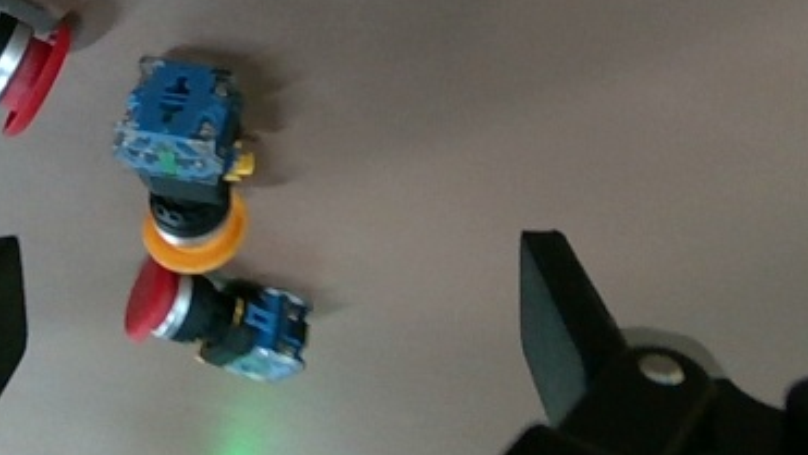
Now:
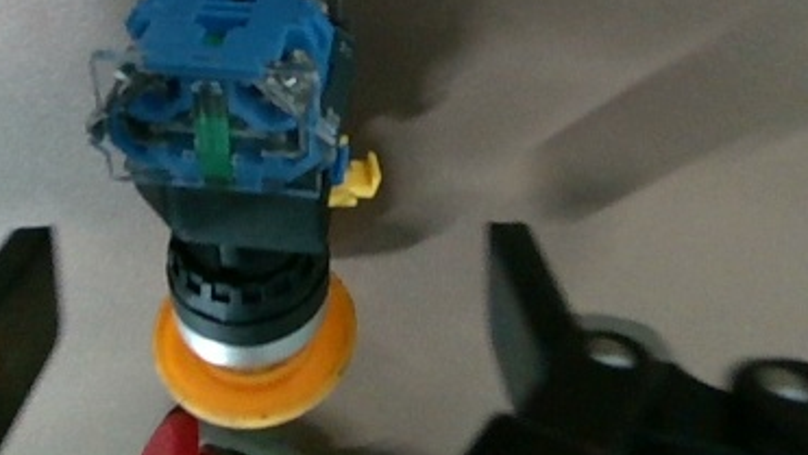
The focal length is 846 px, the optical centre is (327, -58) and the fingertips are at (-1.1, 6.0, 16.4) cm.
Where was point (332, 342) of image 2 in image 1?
[232, 233]
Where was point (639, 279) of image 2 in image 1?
[398, 205]
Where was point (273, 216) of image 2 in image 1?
[196, 189]
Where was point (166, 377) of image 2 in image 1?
[150, 248]
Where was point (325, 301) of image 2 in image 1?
[229, 216]
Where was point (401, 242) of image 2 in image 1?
[276, 182]
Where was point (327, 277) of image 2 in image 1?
[230, 207]
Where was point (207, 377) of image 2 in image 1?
[169, 249]
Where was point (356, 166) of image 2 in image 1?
[242, 159]
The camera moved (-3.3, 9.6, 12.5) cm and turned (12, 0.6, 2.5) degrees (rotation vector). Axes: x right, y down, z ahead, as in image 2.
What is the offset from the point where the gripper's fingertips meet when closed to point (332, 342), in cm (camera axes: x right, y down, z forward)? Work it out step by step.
In image 1: (232, 233)
Lens distortion: small
Corrected for the turn = (232, 233) rotated by (-12, -0.6, -2.5) degrees = (231, 455)
Parallax in y = 455 − 342 = 113 px
Pixels from centre = 455 − (-58) = 513 px
Depth = (focal length × move down − pixels from centre × move ahead) / parallax = (846 × 9.6 − 513 × 12.5) / 113 = (8121.6 − 6412.5) / 113 = 1709.1 / 113 = 15.1 cm
Right of the camera = (x − centre x) × depth / focal length = (332 − 327) × 15.1 / 846 = 0.1 cm
Down from the camera = (y − centre y) × depth / focal length = (342 − (-58)) × 15.1 / 846 = 7.1 cm
From the fingertips = (right, down, depth) − fingertips = (0.1, 7.1, 15.1) − (-1.1, 6.0, 16.4) = (1.2, 1.1, -1.3) cm
If I closed now, would that point be between the fingertips? maybe
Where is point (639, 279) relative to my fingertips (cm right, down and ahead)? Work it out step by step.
In image 1: (398, 205)
Lens distortion: small
Corrected for the turn = (398, 205) rotated by (-12, -0.6, -2.5) degrees = (412, 412)
Parallax in x = 412 − 639 = -227 px
Pixels from centre = 412 − 327 = 85 px
Depth = (focal length × move right − pixels from centre × move ahead) / parallax = (846 × (-3.3) − 85 × 12.5) / (-227) = (-2791.8 − 1062.5) / (-227) = -3854.3 / (-227) = 17.0 cm
Right of the camera = (x − centre x) × depth / focal length = (639 − 327) × 17.0 / 846 = 6.3 cm
Down from the camera = (y − centre y) × depth / focal length = (279 − (-58)) × 17.0 / 846 = 6.8 cm
From the fingertips = (right, down, depth) − fingertips = (6.3, 6.8, 17.0) − (-1.1, 6.0, 16.4) = (7.4, 0.8, 0.6) cm
If I closed now, would that point be between the fingertips? no
